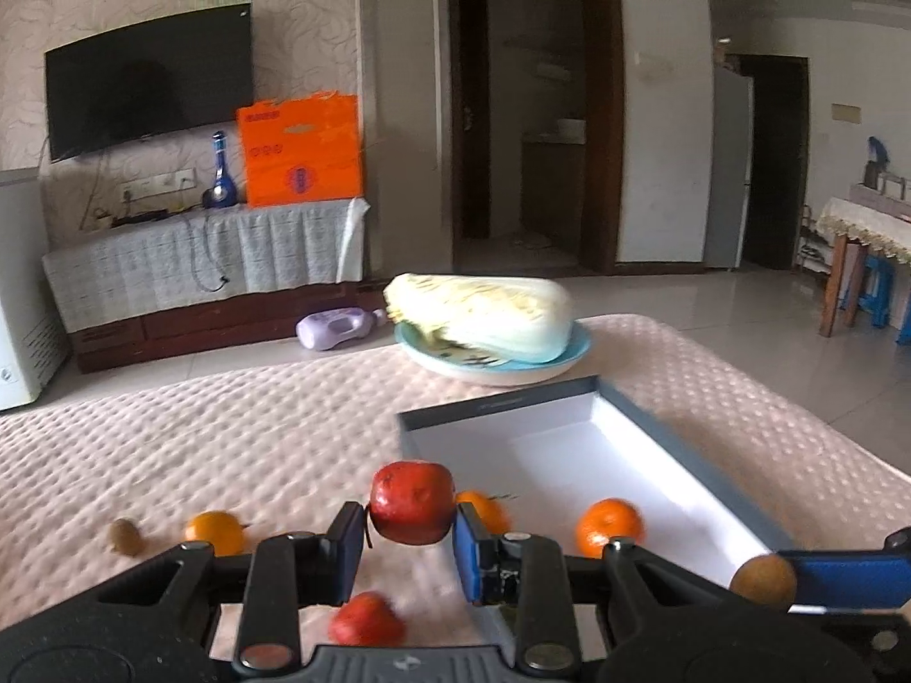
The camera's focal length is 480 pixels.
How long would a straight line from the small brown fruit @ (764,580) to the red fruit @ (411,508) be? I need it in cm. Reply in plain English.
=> Straight-line distance, the small brown fruit @ (764,580) to the red fruit @ (411,508): 10.8 cm.
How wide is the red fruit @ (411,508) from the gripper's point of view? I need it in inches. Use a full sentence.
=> The real width of the red fruit @ (411,508) is roughly 1.0 in.
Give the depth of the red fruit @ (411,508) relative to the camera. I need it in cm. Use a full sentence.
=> The camera sees the red fruit @ (411,508) at a depth of 14.3 cm.
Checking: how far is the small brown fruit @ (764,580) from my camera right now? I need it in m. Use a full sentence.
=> Looking through the camera, the small brown fruit @ (764,580) is about 0.099 m away.
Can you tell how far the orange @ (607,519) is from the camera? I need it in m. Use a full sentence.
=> Looking through the camera, the orange @ (607,519) is about 0.241 m away.
